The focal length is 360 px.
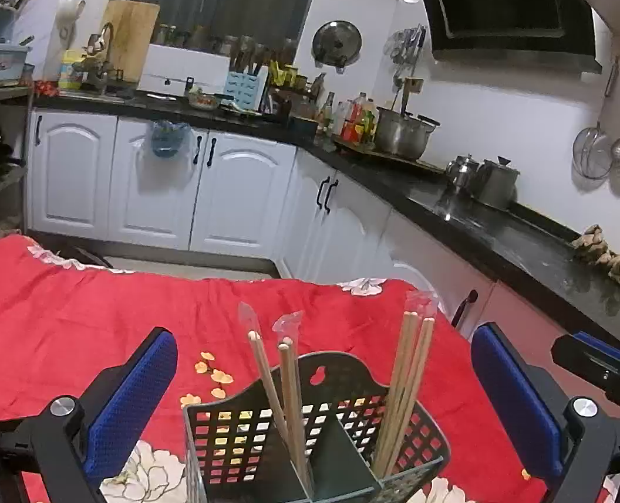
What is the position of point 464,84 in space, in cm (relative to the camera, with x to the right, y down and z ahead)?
(68.7, -74.0, 138.6)

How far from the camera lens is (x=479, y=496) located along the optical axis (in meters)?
0.282

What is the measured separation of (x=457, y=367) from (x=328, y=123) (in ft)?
5.896

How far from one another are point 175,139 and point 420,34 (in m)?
1.398

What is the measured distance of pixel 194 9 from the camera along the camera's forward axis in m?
1.718

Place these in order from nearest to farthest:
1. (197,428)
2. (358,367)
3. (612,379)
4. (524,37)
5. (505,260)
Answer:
(612,379), (197,428), (358,367), (505,260), (524,37)

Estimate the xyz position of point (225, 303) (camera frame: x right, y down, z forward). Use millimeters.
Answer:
(-121, 76, 507)

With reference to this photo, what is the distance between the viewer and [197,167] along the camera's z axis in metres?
1.500

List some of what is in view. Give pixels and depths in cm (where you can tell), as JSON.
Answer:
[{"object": "red flowered cloth", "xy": [25, 329], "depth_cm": 32.2}, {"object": "dark slotted utensil basket", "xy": [313, 453]}]

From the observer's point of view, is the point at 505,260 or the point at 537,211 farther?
the point at 537,211

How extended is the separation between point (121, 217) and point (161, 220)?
0.196 metres

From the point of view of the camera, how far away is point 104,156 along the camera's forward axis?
1.336 m

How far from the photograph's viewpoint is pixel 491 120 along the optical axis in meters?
1.237

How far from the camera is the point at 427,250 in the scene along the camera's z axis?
0.763 meters

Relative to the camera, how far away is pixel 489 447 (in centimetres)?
34.8

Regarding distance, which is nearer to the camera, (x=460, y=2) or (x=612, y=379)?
(x=612, y=379)

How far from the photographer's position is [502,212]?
3.488ft

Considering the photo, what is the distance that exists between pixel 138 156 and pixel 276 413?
57.71 inches
